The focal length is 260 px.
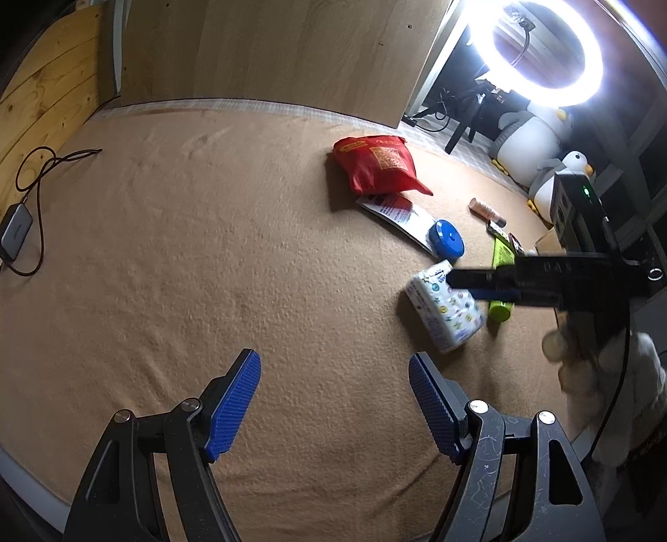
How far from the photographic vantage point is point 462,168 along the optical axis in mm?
412

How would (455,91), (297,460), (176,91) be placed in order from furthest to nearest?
(455,91)
(176,91)
(297,460)

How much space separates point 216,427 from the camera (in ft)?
0.216

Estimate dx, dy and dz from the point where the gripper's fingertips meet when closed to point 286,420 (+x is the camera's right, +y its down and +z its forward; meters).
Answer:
(-0.034, 0.061, 0.030)

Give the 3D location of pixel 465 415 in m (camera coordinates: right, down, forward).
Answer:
(0.043, 0.044, 0.069)

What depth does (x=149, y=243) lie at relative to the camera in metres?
0.187

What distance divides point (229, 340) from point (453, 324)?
18.3 centimetres

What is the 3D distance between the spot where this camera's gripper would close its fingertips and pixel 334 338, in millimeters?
69

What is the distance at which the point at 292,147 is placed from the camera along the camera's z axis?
0.296 meters

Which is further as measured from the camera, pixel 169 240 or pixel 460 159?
pixel 460 159

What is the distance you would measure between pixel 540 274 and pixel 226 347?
222mm

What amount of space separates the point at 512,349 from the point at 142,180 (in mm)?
474

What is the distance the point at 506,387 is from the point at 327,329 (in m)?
0.212

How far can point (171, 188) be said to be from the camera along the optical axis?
219 millimetres

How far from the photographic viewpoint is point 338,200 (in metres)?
0.270

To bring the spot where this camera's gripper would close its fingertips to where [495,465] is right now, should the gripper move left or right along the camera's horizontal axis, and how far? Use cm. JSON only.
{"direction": "right", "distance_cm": 4.2}

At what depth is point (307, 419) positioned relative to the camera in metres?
0.165

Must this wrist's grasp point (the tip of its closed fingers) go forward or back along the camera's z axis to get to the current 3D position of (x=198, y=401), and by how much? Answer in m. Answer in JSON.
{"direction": "back", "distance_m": 0.058}

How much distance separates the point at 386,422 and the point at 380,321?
0.085 metres

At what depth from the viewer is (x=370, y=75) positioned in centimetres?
32.6

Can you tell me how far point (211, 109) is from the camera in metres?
0.303

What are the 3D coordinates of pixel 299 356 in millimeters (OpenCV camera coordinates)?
(-27, 54, 185)

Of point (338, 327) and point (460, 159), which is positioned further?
point (460, 159)

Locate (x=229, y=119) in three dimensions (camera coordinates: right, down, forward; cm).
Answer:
(-15.7, -24.4, 29.9)

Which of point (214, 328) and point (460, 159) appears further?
point (460, 159)

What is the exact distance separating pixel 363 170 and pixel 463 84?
406mm

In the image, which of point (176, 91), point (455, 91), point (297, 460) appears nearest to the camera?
point (297, 460)
